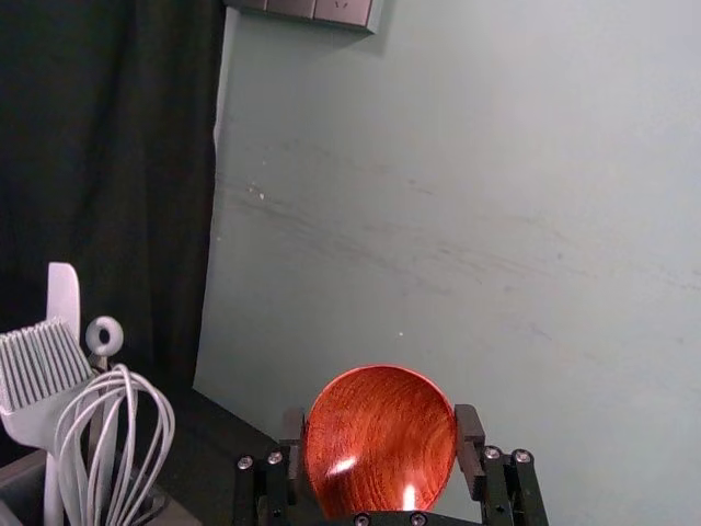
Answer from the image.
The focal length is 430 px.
> What is the depth value of the surface at x=397, y=326? A rough figure will do. Spell it out.
Seventy-two centimetres.
> How much is the distance from the surface at x=372, y=218 to the surface at x=24, y=41? A rough figure will do. Spell it out.
Fifty-four centimetres.
> Depth to the surface at x=60, y=412, please. A rough figure will do. Spell it out.
Nineteen centimetres.
> Checking: how far is the surface at x=328, y=93 from my camera right now? A rough figure will do. Spell it out.
Sixty-nine centimetres.
> Estimate how far the surface at x=328, y=93 lies from the surface at x=60, y=412 in the physical scene. A rough figure will do. Spell it out.
Sixty-one centimetres.
